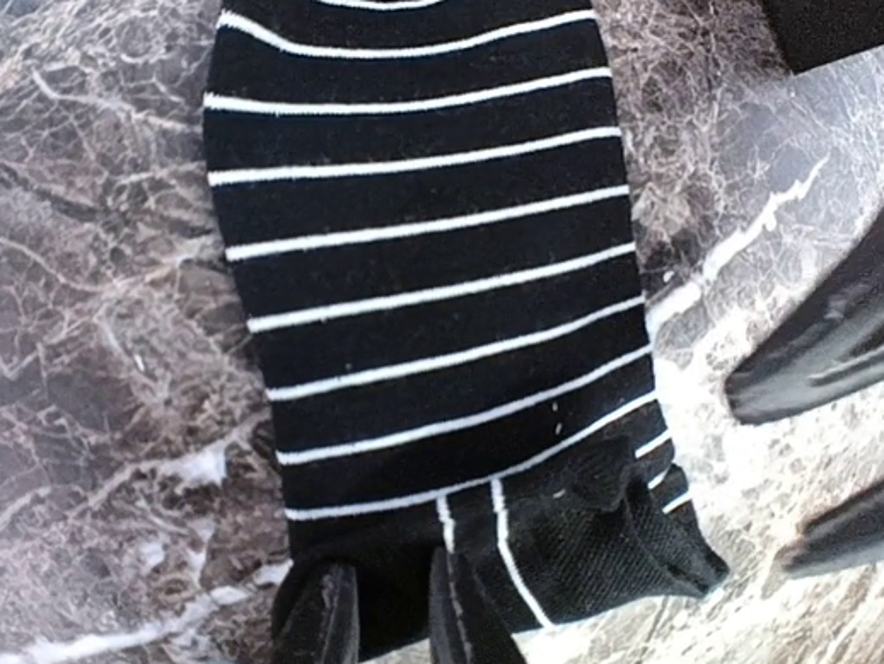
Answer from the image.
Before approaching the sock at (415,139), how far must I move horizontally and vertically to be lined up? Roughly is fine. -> right by 4 millimeters / up by 64 millimeters
